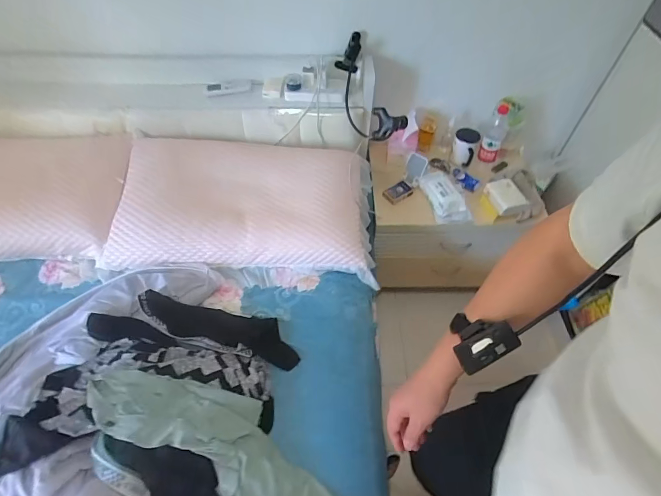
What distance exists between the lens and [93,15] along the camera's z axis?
0.972 m

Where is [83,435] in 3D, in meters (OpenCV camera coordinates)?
(-0.460, 0.351, 0.706)

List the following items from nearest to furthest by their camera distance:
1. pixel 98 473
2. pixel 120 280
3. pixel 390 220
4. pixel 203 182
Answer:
1. pixel 98 473
2. pixel 120 280
3. pixel 203 182
4. pixel 390 220

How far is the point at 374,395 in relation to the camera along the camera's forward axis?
2.908ft

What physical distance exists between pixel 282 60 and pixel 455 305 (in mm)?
1118

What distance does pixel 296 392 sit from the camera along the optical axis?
856 millimetres

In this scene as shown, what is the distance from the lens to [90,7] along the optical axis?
3.109 ft

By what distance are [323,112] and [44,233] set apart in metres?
0.824

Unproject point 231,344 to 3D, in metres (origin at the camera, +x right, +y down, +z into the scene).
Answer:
(-0.234, 0.228, 0.896)

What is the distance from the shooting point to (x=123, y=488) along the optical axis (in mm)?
687

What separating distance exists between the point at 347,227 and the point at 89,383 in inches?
26.73

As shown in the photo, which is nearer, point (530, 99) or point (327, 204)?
point (327, 204)

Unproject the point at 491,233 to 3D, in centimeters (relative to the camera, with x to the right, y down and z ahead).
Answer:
(51.2, -4.5, 120.3)

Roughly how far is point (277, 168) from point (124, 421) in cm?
69.5

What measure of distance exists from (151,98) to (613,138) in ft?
4.930

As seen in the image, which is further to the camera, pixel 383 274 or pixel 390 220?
pixel 383 274

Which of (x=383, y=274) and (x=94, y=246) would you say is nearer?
(x=94, y=246)

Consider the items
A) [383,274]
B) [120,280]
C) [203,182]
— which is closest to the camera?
[120,280]

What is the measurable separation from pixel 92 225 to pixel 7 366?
0.382 metres

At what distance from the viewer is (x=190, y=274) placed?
0.991 m

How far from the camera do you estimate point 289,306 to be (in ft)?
3.149

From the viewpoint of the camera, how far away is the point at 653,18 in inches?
41.08

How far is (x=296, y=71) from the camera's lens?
1160mm
